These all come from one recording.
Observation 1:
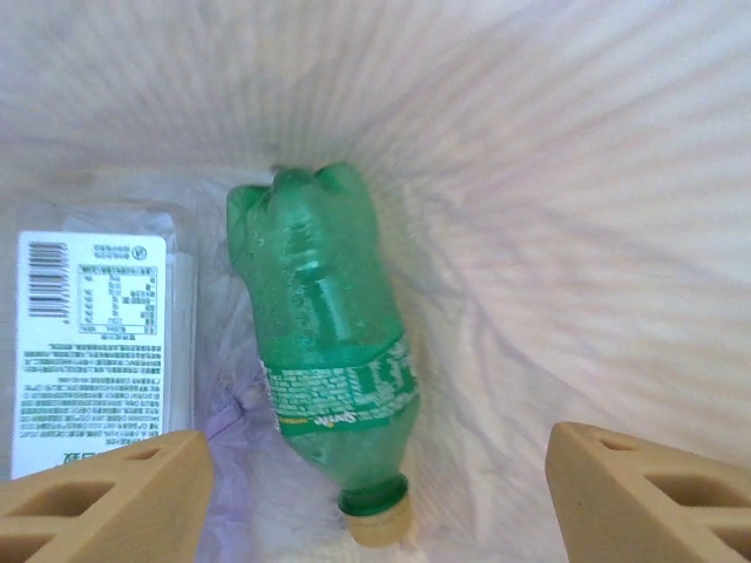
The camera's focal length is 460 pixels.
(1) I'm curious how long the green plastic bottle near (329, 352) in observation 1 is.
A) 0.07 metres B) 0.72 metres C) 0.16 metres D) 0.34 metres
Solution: C)
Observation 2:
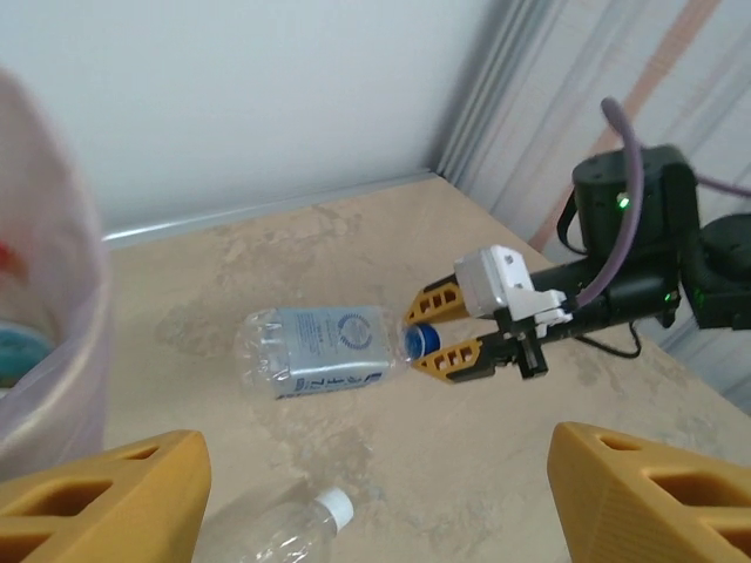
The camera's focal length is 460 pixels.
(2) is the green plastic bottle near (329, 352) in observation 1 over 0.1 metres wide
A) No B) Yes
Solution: A)
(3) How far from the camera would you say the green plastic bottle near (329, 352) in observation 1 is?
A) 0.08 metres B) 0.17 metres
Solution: B)
